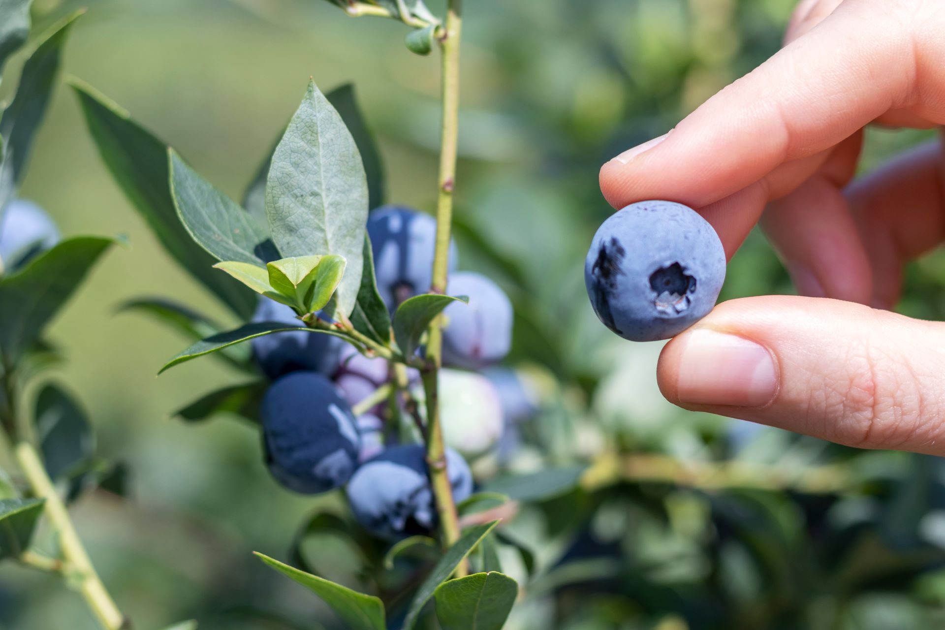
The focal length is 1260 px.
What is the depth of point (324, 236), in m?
0.17
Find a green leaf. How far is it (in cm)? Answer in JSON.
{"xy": [153, 192], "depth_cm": 18.7}
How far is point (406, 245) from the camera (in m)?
0.19
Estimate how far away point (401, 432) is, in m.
0.20
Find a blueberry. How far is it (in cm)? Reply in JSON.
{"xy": [654, 270], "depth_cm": 17.1}
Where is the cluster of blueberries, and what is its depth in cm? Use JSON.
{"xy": [352, 376], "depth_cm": 19.7}
